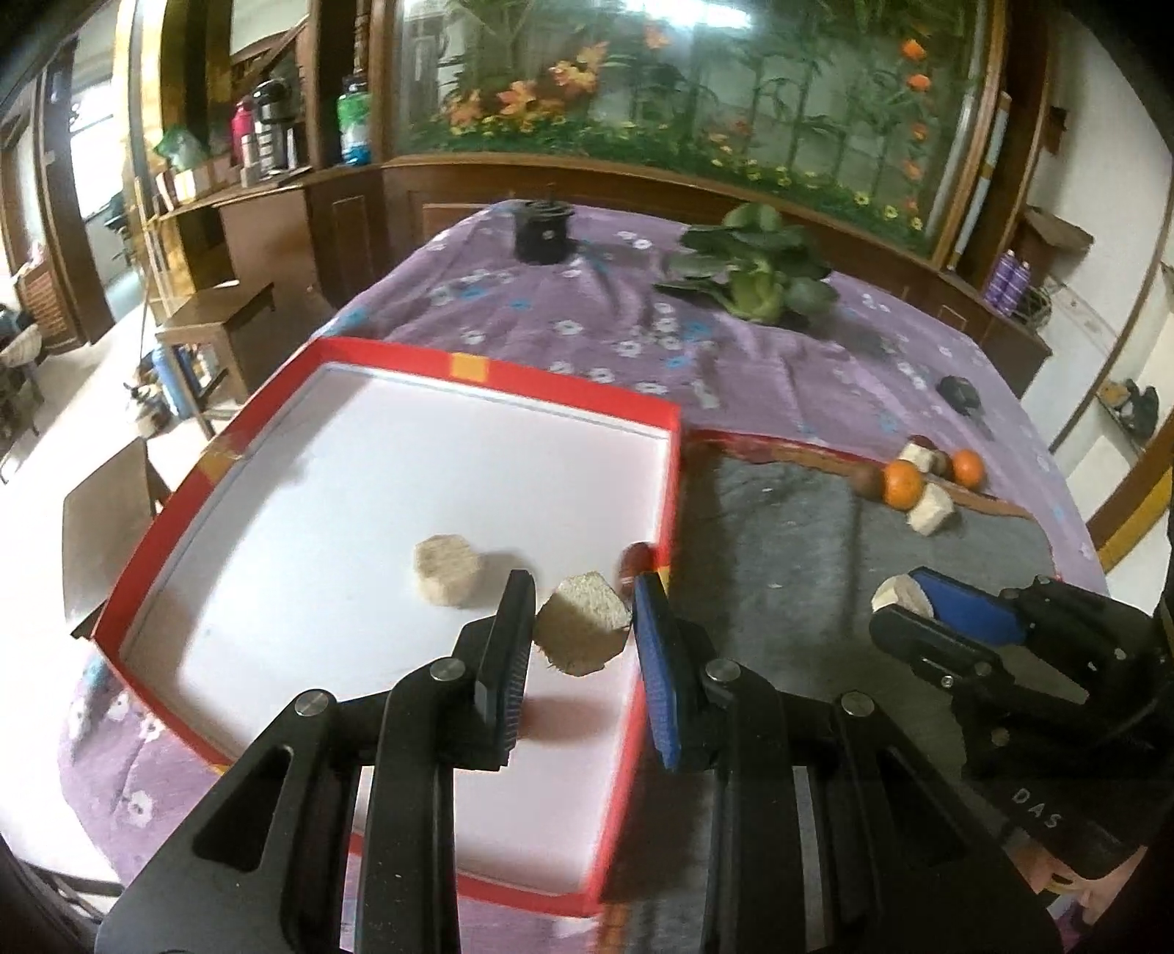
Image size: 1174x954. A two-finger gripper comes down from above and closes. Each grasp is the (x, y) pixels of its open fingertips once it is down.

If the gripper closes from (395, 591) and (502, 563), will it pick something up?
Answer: Yes

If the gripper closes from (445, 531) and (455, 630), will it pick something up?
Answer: Yes

